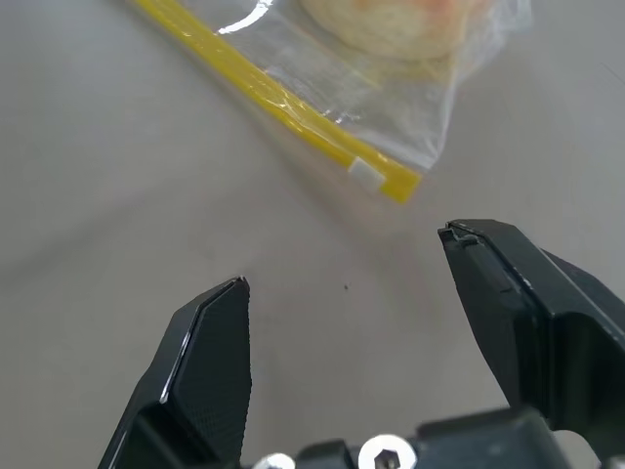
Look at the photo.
I need the actual distance from pixel [479, 258] to pixel [311, 221], not the on-screen one. ~2.6 inches
Is pixel [311, 221] farther from the camera than pixel [215, 337]? Yes
which one is more distant pixel [361, 67] or pixel [479, 258] Pixel [361, 67] sits farther back.
how far away is pixel [159, 389] from the camera in this shot It's about 2.4 inches away.
